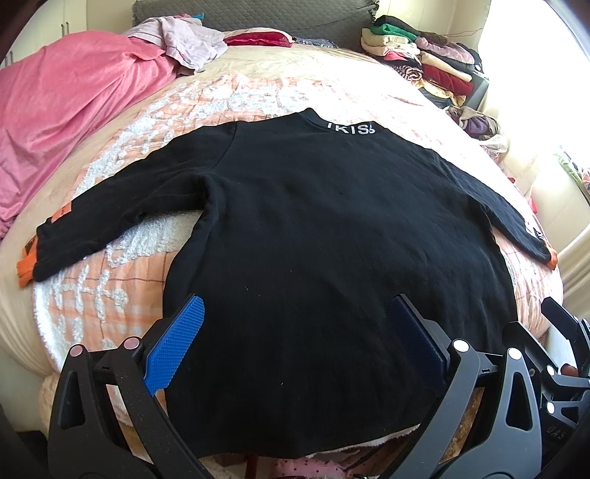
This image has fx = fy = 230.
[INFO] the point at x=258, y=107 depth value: 400 mm
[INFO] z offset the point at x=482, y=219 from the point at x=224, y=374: 116 mm
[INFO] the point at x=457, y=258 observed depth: 215 mm
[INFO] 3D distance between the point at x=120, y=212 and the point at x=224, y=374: 202 mm
